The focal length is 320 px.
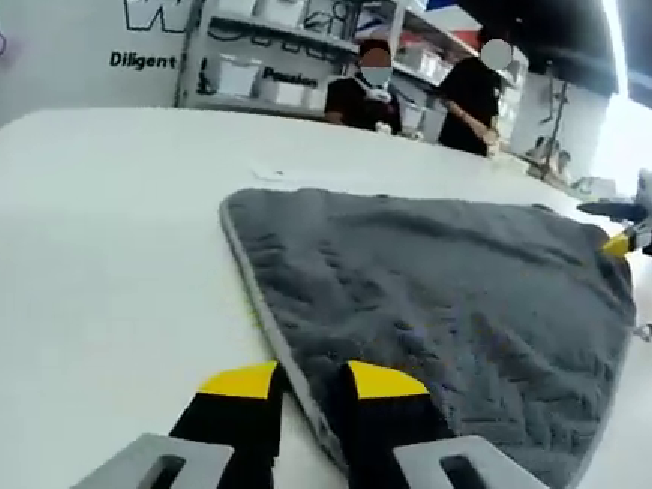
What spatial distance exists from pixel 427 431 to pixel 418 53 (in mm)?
3183

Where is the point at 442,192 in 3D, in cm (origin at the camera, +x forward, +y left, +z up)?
(48.8, -19.1, 8.2)

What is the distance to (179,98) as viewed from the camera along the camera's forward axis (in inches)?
82.84

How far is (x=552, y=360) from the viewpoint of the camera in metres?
0.152

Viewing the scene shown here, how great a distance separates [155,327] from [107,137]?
413mm

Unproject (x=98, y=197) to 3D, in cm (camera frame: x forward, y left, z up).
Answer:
(21.5, 19.1, 3.7)

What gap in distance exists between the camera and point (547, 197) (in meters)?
0.943

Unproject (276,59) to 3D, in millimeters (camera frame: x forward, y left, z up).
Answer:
(2384, 413, 1591)

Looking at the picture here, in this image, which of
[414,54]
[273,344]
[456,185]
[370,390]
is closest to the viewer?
[370,390]

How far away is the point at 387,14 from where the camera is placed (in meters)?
2.461

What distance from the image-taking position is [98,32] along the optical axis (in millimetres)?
1445

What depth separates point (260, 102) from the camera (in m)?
1.923

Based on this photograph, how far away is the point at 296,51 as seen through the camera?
243.5 centimetres

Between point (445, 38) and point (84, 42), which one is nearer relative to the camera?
point (84, 42)

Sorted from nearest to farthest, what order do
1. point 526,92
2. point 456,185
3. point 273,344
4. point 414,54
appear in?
point 273,344, point 456,185, point 414,54, point 526,92

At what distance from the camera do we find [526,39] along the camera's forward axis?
3392 mm

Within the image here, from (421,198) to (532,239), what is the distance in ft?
0.545

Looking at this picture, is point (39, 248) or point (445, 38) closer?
point (39, 248)

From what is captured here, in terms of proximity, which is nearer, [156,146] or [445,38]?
[156,146]

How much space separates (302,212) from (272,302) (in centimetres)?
12.0

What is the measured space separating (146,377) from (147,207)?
0.531 ft

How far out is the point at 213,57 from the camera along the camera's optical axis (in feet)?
6.848

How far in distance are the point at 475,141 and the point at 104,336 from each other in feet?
6.578
